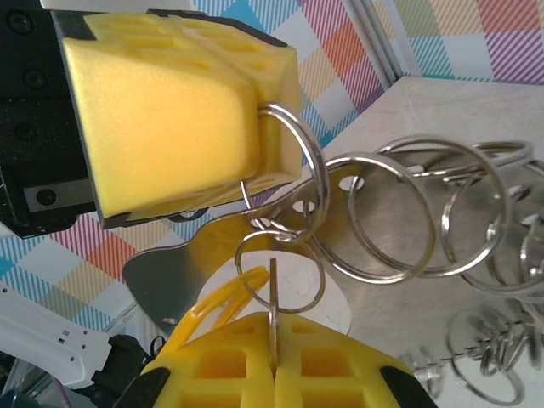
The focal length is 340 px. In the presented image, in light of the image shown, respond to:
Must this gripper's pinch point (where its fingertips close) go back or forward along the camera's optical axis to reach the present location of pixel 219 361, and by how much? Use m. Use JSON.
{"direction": "back", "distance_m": 0.021}

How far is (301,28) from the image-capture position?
0.698 m

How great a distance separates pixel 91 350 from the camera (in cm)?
44.3

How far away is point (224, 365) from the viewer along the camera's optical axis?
0.236 feet

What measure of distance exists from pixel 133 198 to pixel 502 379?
375 millimetres

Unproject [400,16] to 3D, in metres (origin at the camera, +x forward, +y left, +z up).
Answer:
(0.666, -0.267, 0.380)

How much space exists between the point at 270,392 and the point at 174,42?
6.9 centimetres

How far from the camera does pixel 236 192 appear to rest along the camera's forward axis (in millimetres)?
65

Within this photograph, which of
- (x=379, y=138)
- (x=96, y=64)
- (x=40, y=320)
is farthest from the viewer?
(x=379, y=138)

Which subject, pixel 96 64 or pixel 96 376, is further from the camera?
pixel 96 376

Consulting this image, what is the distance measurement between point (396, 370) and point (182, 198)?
0.051m

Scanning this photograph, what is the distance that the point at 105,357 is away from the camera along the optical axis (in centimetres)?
45.5

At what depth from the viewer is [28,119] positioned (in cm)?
10.2

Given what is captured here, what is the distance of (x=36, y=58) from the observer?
3.84 inches

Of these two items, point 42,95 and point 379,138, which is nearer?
point 42,95

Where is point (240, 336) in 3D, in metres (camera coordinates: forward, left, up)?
(0.077, 0.006, -0.030)

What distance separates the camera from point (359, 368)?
2.48 inches

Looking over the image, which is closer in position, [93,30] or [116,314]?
[93,30]

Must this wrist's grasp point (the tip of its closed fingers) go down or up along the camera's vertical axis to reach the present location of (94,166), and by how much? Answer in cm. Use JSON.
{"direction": "up", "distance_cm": 4.2}

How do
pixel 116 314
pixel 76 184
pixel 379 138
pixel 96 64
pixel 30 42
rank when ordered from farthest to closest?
pixel 116 314 → pixel 379 138 → pixel 76 184 → pixel 30 42 → pixel 96 64

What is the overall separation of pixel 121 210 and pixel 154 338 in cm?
62.3

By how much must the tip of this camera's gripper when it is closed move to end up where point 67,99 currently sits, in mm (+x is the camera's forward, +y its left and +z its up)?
(13, 65, 69)

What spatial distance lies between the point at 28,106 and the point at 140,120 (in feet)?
0.230

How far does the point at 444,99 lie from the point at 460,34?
0.109 m

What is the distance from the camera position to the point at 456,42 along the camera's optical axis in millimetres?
599

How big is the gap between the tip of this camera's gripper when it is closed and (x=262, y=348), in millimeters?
23

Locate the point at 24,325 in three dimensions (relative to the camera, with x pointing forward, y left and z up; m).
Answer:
(0.395, 0.291, -0.143)
